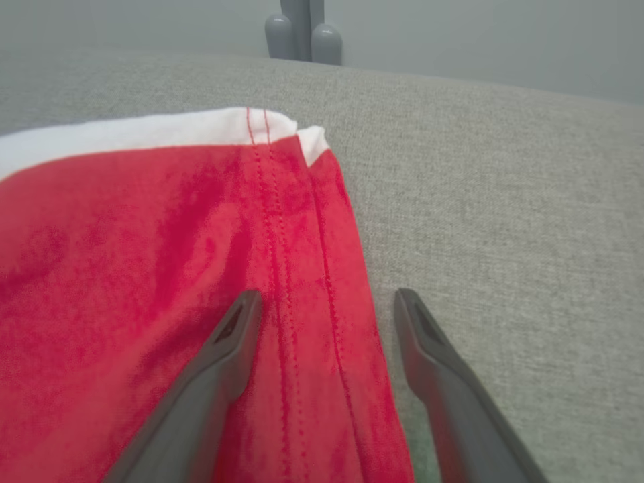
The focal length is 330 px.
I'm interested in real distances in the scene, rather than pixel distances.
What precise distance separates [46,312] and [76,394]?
0.093 feet

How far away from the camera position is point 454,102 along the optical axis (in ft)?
0.554

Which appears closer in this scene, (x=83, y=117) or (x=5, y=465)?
(x=5, y=465)

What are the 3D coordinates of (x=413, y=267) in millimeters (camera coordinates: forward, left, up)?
(112, -31, -9)

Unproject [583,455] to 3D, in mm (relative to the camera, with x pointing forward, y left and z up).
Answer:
(81, -69, -56)

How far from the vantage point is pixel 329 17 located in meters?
0.429

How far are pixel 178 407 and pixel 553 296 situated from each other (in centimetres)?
11.3

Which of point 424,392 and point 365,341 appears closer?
point 424,392

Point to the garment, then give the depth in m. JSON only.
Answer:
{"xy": [94, 267], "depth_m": 0.103}

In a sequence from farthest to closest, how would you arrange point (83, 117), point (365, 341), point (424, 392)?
point (83, 117)
point (365, 341)
point (424, 392)

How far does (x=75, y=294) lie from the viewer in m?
0.100

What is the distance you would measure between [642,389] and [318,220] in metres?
0.111

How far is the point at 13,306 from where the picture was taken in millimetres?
96

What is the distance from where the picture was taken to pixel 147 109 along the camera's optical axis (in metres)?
0.166

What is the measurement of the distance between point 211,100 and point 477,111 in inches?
5.18

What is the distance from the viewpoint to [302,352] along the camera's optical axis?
3.71 inches

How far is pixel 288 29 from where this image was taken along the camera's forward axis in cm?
45.7

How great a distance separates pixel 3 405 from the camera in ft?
0.278
